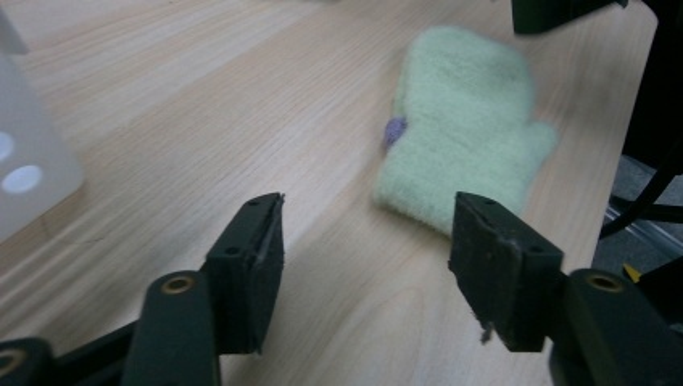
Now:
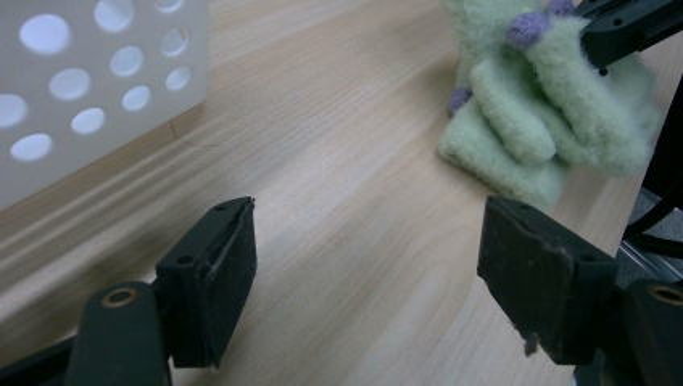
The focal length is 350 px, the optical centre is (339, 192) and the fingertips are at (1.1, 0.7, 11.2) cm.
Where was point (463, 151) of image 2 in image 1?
[395, 201]
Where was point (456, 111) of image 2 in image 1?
[391, 146]
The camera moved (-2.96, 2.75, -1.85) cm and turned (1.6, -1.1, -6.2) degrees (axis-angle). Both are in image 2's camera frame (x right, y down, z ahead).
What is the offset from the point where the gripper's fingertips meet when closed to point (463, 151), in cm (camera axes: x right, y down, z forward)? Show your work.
In image 1: (395, 201)
Lens distortion: small
Corrected for the turn = (395, 201) rotated by (-1.6, 1.1, 6.2) degrees = (400, 217)
Disparity in y = 217 - 151 = 66 px
Pixels from centre = 217 - 192 = 25 px
Depth = (focal length * move down - pixels from centre * move ahead) / disparity = (350 * 2.75 - 25 * (-1.85)) / 66 = (962.5 - (-46.25)) / 66 = 1008.75 / 66 = 15.3 cm
Right of the camera = (x - centre x) * depth / focal length = (463 - 339) * 15.3 / 350 = 5.4 cm
Down from the camera = (y - centre y) * depth / focal length = (151 - 192) * 15.3 / 350 = -1.8 cm
Offset = (right, down, depth) - fingertips = (5.4, -1.8, 15.3) - (1.1, 0.7, 11.2) = (4.3, -2.5, 4.1) cm
Would the fingertips close on that exact spot? no
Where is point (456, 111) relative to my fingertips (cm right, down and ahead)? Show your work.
In image 1: (391, 146)
Lens distortion: small
Corrected for the turn = (391, 146) rotated by (-1.6, 1.1, 6.2) degrees = (402, 162)
Disparity in x = 402 - 456 = -54 px
Pixels from centre = 402 - 339 = 63 px
Depth = (focal length * move right - pixels from centre * move ahead) / disparity = (350 * (-2.96) - 63 * (-1.85)) / (-54) = (-1036 - (-116.55)) / (-54) = -919.45 / (-54) = 17.0 cm
Right of the camera = (x - centre x) * depth / focal length = (456 - 339) * 17.0 / 350 = 5.7 cm
Down from the camera = (y - centre y) * depth / focal length = (111 - 192) * 17.0 / 350 = -3.9 cm
Offset = (right, down, depth) - fingertips = (5.7, -3.9, 17.0) - (1.1, 0.7, 11.2) = (4.6, -4.6, 5.8) cm
Would the fingertips close on that exact spot? no
